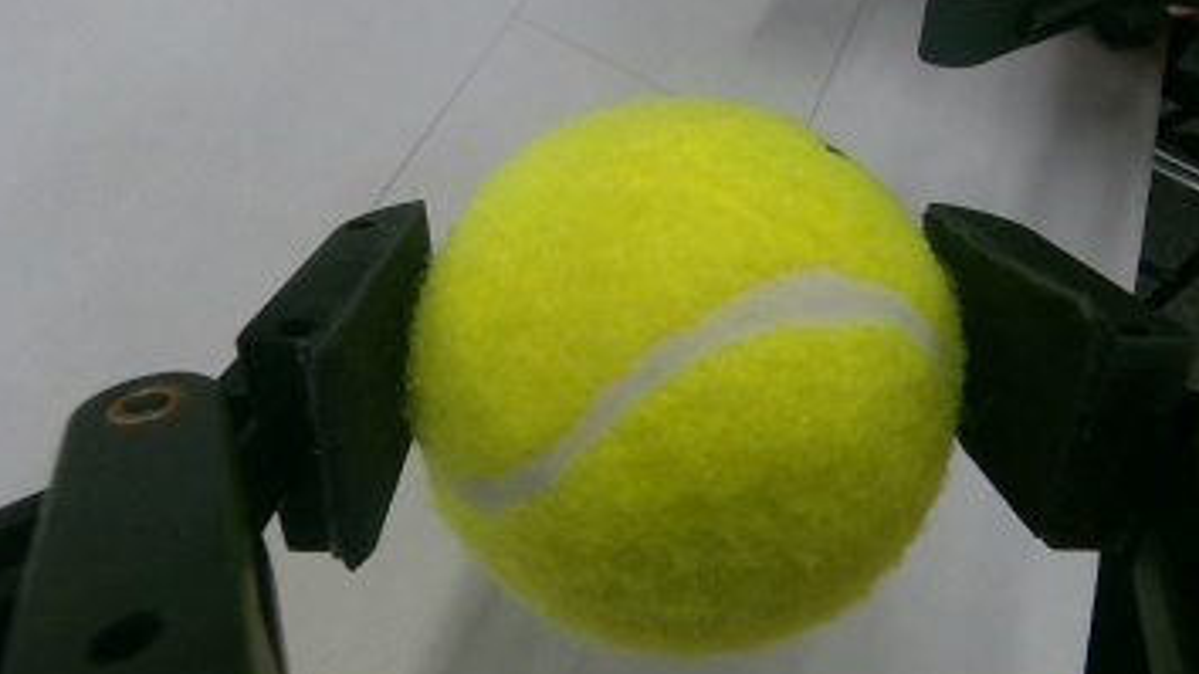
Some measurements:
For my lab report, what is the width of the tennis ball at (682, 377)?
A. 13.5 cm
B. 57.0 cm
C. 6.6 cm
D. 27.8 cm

C

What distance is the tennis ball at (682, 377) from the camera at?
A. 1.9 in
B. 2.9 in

B

